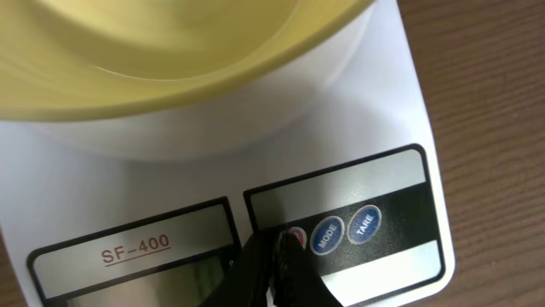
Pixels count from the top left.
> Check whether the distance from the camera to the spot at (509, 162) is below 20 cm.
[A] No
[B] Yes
B
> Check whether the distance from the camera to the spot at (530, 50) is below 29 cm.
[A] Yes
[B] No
A
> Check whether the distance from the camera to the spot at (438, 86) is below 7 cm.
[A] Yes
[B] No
B
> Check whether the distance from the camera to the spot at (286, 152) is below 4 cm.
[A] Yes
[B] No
B
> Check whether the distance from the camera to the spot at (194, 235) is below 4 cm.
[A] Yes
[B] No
B
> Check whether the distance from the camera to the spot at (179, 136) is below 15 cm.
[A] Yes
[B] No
A
